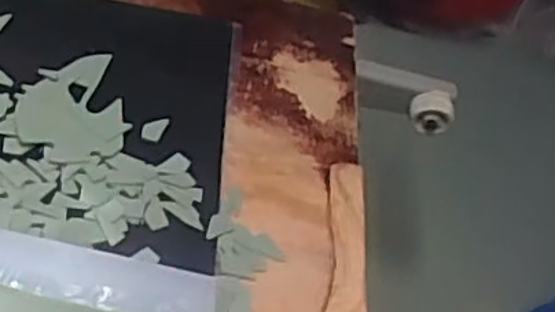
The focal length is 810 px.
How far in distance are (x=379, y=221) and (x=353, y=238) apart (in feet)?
2.676

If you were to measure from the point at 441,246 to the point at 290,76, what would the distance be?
2.472 ft

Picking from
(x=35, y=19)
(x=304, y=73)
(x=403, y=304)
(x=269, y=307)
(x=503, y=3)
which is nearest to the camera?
(x=269, y=307)

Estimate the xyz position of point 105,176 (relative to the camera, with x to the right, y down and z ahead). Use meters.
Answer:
(-0.125, 0.015, 0.586)

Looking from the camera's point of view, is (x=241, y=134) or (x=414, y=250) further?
(x=414, y=250)

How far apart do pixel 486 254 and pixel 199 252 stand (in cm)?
91.8

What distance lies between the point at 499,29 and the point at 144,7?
4.030 feet

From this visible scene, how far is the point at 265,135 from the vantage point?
67.7cm

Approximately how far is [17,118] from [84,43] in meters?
0.107

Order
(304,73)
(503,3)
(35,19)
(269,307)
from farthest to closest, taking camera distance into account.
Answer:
(503,3) → (304,73) → (35,19) → (269,307)

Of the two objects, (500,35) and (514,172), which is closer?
(514,172)

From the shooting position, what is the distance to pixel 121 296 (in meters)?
0.484

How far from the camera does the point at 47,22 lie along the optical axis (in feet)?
2.207

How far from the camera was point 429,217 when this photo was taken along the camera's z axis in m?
1.445

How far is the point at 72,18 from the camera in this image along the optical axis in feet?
2.251

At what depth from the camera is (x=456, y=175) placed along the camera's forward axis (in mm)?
1496

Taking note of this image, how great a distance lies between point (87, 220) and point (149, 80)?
0.511 ft

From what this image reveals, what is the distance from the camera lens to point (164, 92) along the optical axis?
66.1cm

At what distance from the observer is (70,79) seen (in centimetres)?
64.5

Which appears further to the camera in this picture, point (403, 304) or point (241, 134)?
point (403, 304)

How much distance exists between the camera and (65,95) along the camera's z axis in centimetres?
63.0

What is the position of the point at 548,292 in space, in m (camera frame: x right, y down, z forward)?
(0.428, 0.214, 1.352)

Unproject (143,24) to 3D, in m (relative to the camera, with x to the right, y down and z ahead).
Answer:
(-0.118, -0.116, 0.704)
